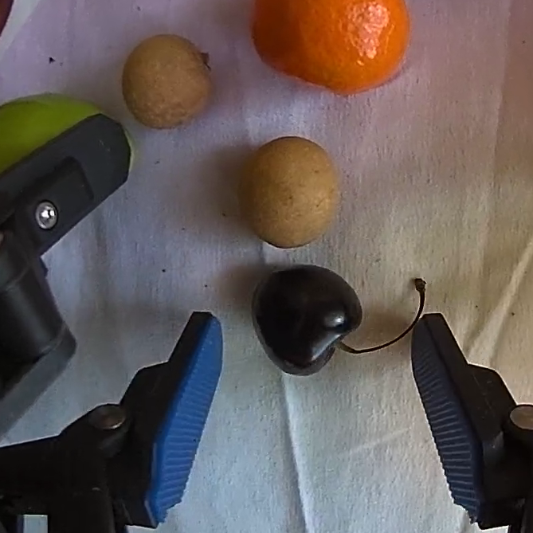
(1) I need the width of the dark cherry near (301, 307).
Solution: 2.7 cm.
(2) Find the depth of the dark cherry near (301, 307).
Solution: 11.5 cm.
